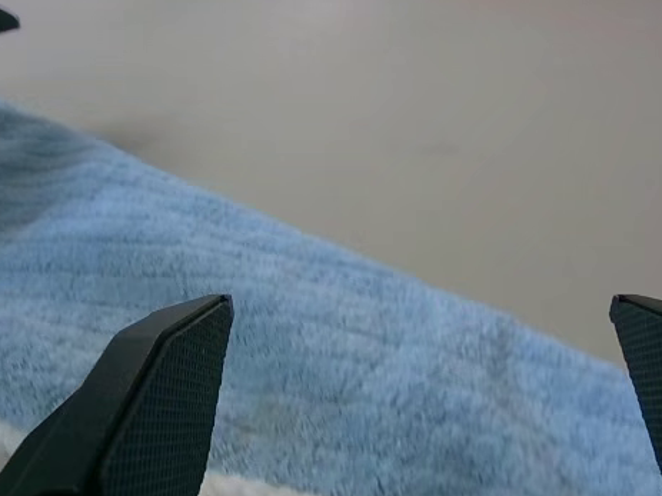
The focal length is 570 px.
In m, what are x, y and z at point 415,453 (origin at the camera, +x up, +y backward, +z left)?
(-0.051, -0.137, -0.021)

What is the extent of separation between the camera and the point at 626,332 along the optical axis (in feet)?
0.311

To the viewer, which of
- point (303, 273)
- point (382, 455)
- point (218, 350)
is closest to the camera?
point (218, 350)

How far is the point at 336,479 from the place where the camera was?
13.6 centimetres

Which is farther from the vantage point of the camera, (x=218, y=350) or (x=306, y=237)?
(x=306, y=237)

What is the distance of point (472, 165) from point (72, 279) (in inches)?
6.54

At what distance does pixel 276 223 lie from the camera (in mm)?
215

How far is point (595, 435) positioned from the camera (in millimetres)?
137

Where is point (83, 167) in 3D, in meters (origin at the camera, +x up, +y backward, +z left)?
(0.034, -0.247, 0.106)

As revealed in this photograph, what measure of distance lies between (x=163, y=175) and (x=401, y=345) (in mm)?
138

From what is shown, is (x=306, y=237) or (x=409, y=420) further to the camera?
(x=306, y=237)

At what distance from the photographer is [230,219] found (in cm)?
21.9

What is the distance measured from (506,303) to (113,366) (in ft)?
0.445

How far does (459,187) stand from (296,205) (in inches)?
2.70

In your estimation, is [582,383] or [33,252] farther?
[33,252]

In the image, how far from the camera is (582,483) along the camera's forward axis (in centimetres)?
12.8

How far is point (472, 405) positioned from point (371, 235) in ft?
0.272

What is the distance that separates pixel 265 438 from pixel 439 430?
4.5 centimetres

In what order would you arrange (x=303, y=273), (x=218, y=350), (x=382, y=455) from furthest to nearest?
(x=303, y=273)
(x=382, y=455)
(x=218, y=350)

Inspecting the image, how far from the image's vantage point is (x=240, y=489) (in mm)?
133

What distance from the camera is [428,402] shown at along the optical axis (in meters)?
0.147

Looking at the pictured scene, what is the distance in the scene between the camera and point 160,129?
28.8 cm

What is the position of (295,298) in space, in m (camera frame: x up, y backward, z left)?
(-0.016, -0.182, 0.011)
